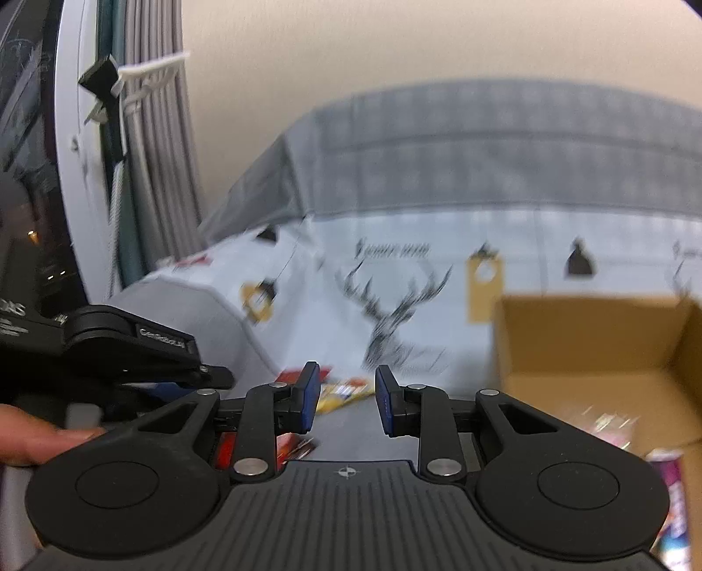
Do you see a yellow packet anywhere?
Yep.
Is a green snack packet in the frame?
Nope.
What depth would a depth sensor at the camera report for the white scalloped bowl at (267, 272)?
No white scalloped bowl visible.
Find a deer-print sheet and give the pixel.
(395, 308)
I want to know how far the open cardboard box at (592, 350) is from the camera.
30.0 cm.
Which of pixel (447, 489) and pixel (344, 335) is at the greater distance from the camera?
Pixel (344, 335).
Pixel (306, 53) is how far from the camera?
67.9 cm.
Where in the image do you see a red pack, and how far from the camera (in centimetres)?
(294, 443), 31.9 cm
